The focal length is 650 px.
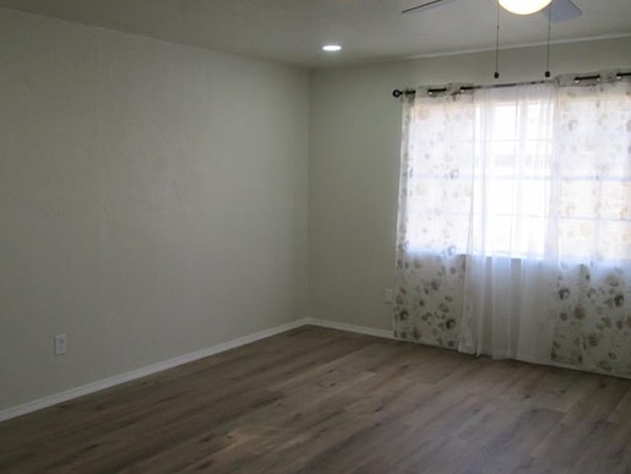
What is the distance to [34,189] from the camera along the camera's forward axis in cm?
392

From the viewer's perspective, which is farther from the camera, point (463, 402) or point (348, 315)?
point (348, 315)

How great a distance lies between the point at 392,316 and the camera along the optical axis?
5.79m

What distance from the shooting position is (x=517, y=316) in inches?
203

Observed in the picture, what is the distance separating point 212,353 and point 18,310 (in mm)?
1727

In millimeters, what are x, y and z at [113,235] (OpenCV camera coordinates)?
(-1383, -8, 4410)

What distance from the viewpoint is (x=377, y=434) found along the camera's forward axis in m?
3.71

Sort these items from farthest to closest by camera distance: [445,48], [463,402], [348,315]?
[348,315]
[445,48]
[463,402]

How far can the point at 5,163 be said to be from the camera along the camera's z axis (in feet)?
12.4

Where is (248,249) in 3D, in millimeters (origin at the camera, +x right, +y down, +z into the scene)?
(-580, 106, 5564)

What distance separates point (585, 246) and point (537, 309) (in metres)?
0.60

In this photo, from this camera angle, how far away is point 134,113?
4504mm

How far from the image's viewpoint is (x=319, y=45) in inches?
192

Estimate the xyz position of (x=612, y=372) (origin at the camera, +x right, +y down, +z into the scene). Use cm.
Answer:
(216, 99, 475)

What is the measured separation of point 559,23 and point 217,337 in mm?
3407

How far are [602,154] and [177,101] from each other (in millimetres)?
3108

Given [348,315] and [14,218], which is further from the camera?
[348,315]

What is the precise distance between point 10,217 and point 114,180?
0.79 metres

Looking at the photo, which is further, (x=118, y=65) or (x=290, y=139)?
(x=290, y=139)

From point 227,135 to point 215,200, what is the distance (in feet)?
1.79

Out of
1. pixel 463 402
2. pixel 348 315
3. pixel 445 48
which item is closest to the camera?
pixel 463 402

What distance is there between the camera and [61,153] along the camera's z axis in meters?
4.06

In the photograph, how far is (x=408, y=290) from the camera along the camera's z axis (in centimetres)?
562
